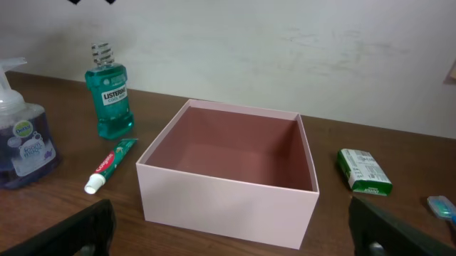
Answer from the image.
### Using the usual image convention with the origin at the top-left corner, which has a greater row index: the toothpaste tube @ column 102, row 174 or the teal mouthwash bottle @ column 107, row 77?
the toothpaste tube

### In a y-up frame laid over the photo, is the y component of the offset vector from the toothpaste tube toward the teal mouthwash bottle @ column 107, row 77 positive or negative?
positive

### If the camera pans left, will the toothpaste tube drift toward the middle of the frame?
yes

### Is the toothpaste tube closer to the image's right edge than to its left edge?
no

